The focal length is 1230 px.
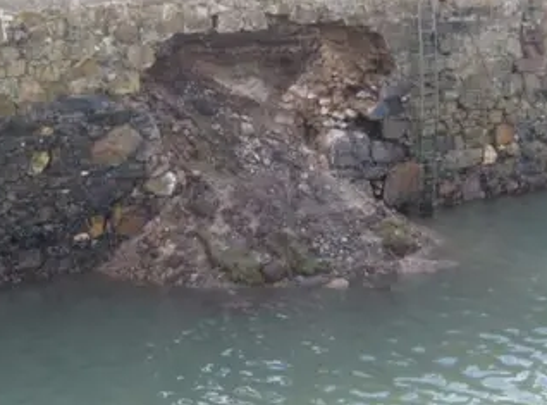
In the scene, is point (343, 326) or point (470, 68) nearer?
point (343, 326)

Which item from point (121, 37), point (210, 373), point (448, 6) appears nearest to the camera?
point (210, 373)

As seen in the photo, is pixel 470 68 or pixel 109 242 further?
pixel 470 68

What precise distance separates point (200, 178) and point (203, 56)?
67.0 inches

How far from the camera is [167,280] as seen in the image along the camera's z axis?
13755mm

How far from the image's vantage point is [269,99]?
51.6ft

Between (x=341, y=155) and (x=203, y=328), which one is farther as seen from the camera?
(x=341, y=155)

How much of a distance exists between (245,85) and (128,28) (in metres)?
2.10

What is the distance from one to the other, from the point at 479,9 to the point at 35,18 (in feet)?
21.8

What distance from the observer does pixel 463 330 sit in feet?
42.1

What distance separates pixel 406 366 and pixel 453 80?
19.5ft

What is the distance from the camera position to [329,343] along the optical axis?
1241 cm

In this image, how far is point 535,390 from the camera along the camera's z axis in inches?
453

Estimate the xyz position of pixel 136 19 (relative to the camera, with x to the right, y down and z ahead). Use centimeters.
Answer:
(-157, -209, 1402)

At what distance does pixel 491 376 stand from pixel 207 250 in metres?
3.68

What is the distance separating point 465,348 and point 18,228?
4999 mm

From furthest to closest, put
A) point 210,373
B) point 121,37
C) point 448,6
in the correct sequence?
point 448,6 → point 121,37 → point 210,373

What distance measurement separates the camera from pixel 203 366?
11929 millimetres

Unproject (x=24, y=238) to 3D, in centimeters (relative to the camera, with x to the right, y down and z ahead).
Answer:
(-275, 40, 1364)

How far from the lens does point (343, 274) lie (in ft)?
46.2

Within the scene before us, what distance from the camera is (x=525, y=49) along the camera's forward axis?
57.9 ft

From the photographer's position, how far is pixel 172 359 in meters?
12.1

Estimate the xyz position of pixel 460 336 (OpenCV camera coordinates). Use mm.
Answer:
(1887, 1353, 12675)
